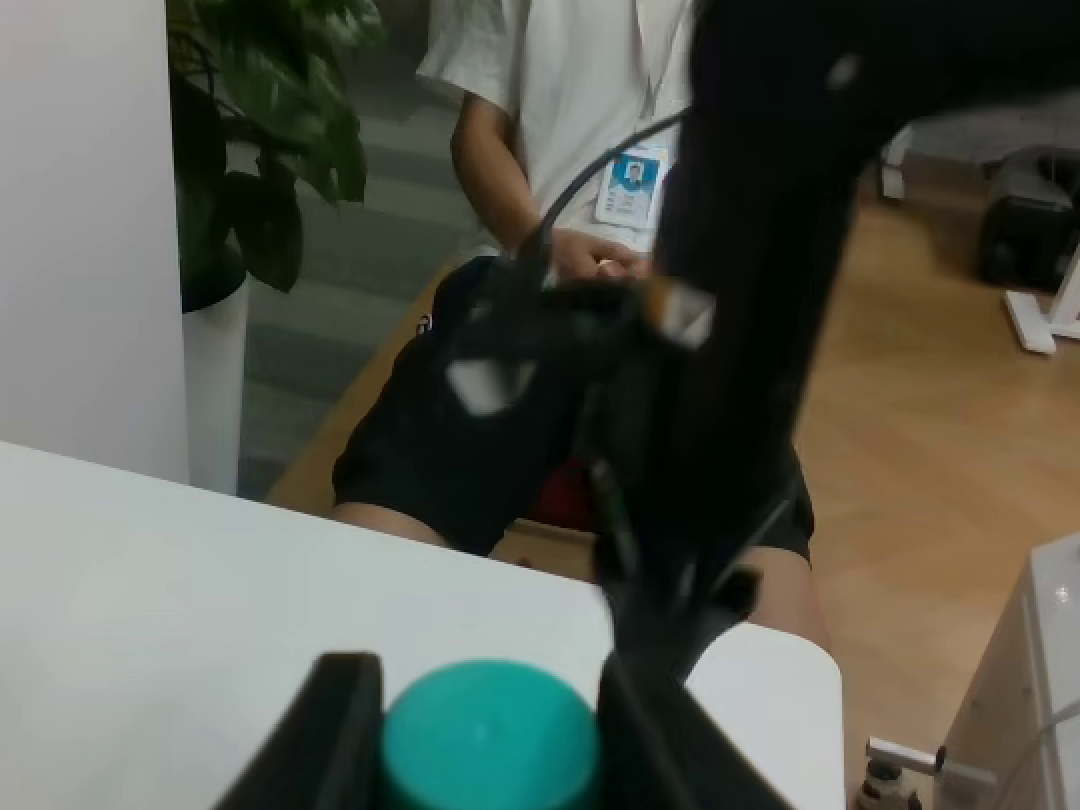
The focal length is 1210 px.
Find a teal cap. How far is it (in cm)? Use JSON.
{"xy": [489, 773], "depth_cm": 10.6}
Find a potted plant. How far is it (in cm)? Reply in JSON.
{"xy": [253, 137], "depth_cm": 140.0}
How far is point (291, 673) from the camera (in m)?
0.609
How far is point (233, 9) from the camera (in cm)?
125.0
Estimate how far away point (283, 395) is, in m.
2.143
